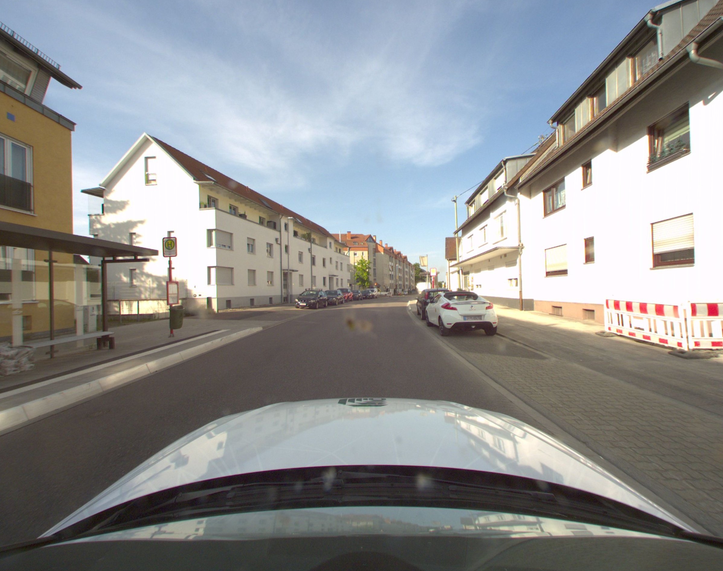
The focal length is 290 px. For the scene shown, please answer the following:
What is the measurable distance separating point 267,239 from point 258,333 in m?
19.7

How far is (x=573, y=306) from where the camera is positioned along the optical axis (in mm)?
11815

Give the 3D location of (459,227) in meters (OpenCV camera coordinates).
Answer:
(9.25, -5.44, 27.89)

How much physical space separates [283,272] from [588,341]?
27.7 m

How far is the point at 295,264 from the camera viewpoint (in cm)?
3376

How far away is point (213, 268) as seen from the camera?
21680mm

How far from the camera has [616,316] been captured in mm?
9580

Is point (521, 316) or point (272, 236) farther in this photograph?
point (272, 236)

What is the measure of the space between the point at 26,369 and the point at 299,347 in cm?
517

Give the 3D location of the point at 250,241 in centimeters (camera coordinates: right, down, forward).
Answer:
(-989, -385, 2594)

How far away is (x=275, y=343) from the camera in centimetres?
820

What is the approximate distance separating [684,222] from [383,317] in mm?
10823

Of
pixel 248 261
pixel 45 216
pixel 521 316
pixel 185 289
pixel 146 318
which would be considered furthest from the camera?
pixel 248 261

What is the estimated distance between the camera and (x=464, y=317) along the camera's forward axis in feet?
28.8

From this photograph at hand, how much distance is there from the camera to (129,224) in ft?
72.7

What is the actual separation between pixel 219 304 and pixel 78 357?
1592 centimetres

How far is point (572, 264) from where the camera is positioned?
11.8m

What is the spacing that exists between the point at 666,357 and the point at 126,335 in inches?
565

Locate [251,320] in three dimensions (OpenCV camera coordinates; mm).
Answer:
(-5383, 1698, 14310)

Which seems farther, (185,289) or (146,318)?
(185,289)

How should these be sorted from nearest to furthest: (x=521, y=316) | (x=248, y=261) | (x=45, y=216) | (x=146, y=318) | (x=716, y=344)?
(x=716, y=344) → (x=45, y=216) → (x=521, y=316) → (x=146, y=318) → (x=248, y=261)

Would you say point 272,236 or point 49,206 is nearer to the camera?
point 49,206

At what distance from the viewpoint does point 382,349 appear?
7.20 m
